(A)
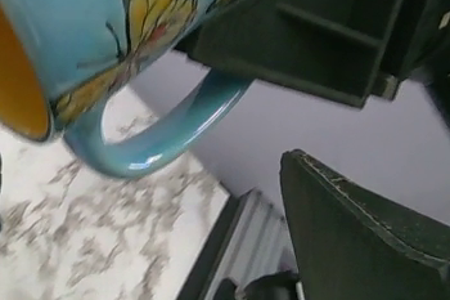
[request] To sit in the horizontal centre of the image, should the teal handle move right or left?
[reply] Right
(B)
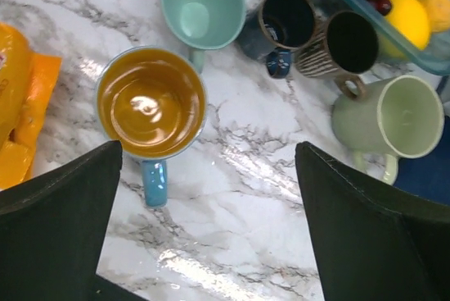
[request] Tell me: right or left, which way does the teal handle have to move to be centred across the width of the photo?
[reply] Right
